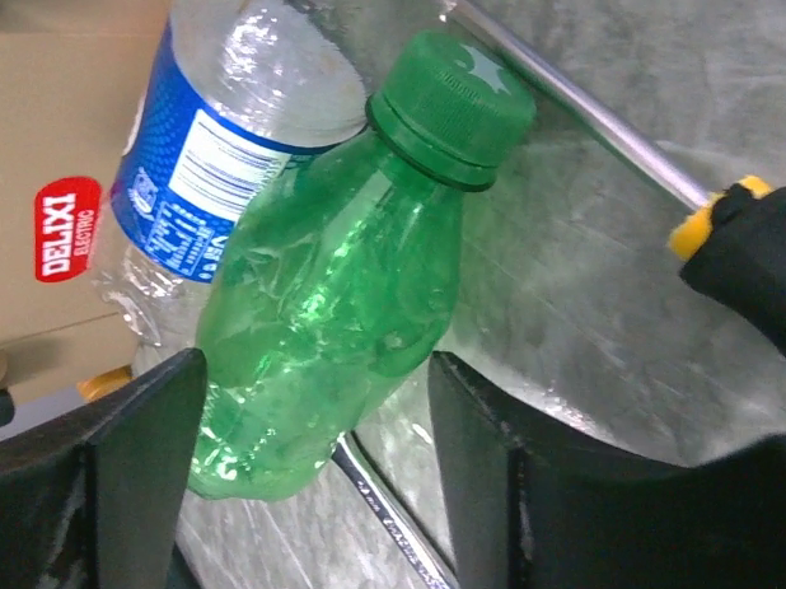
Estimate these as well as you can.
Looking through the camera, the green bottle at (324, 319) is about 11.9 centimetres away.
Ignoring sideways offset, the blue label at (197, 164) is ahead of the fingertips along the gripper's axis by 3.7 centimetres.
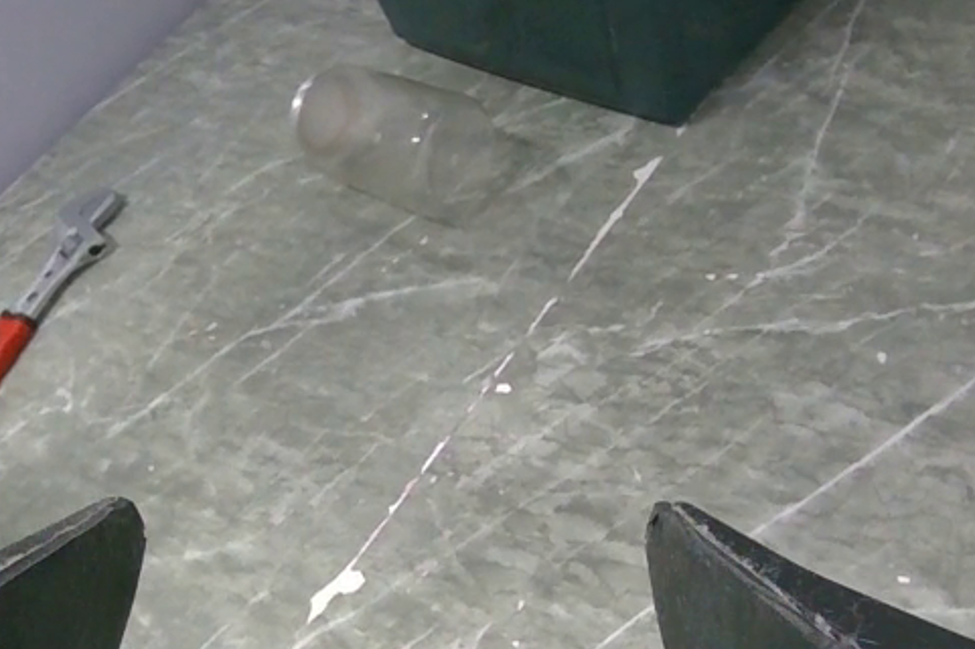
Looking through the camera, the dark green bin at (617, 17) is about 47.3 centimetres away.
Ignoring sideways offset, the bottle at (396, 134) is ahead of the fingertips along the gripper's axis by 36.6 centimetres.
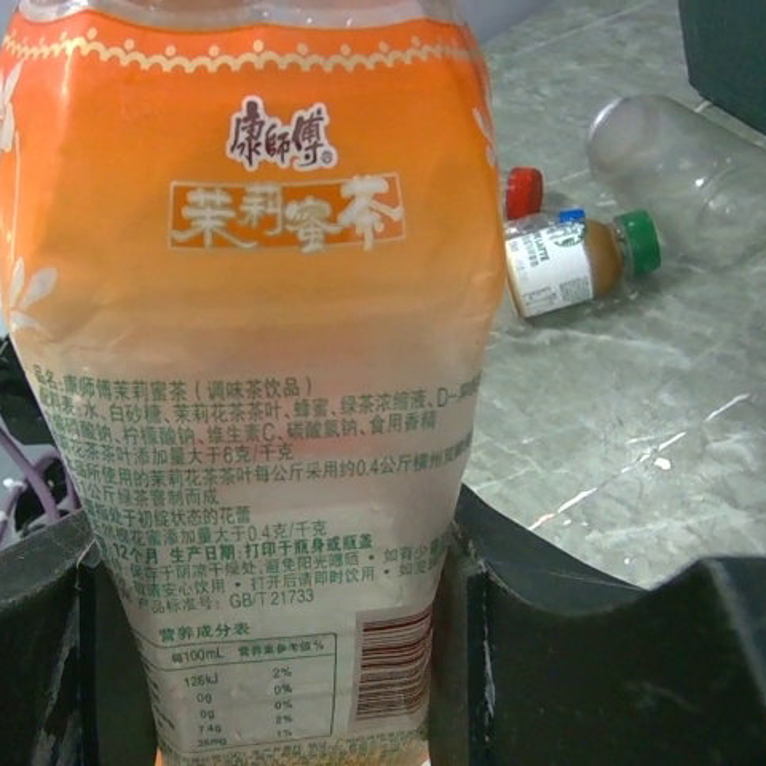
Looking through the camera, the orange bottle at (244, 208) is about 7.1 centimetres away.
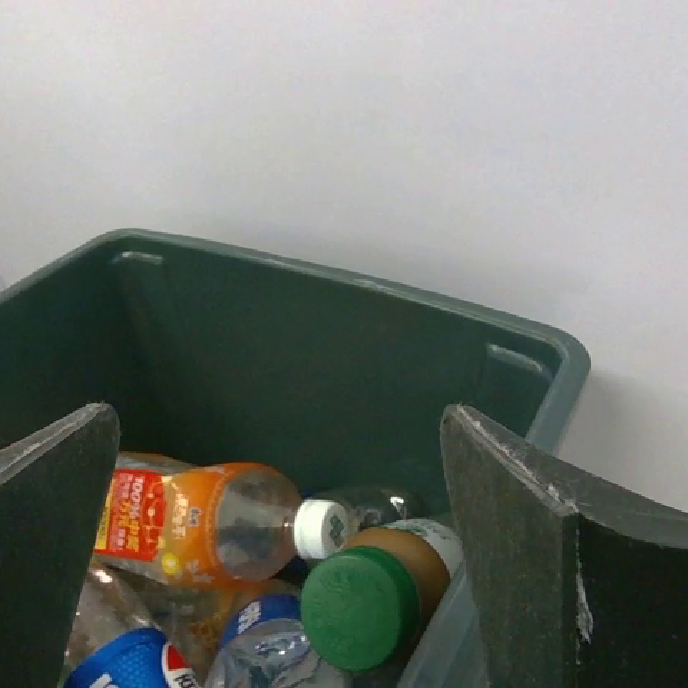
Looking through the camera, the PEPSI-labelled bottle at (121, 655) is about 25.2 centimetres away.
